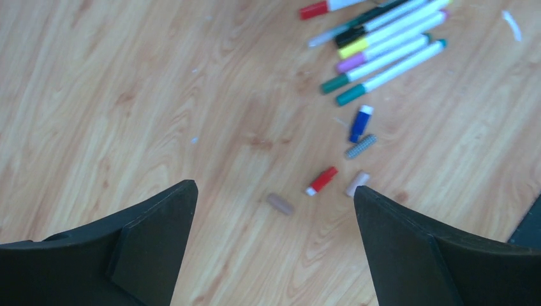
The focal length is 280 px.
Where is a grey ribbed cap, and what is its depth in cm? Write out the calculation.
Location: (360, 145)
Edge pixels: (346, 157), (375, 136)
Size in pixels = √((375 − 346)² + (157 − 136)²) = 36 px
True size ≈ 3.8 cm
Depth = focal length × true size / size in pixels = 280 × 3.8 / 36 = 29.6 cm
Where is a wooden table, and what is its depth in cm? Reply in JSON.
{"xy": [127, 95], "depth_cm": 34.5}
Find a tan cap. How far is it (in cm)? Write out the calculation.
Location: (280, 204)
Edge pixels: (267, 195), (292, 212)
Size in pixels = √((292 − 267)² + (212 − 195)²) = 30 px
True size ≈ 3.4 cm
Depth = focal length × true size / size in pixels = 280 × 3.4 / 30 = 31.7 cm
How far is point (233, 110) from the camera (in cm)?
32.5
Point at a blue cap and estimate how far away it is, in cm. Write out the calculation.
Location: (362, 123)
Edge pixels: (351, 141), (368, 105)
Size in pixels = √((368 − 351)² + (141 − 105)²) = 40 px
True size ≈ 4.2 cm
Depth = focal length × true size / size in pixels = 280 × 4.2 / 40 = 29.4 cm
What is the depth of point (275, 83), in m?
0.317
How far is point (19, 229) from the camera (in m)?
0.377
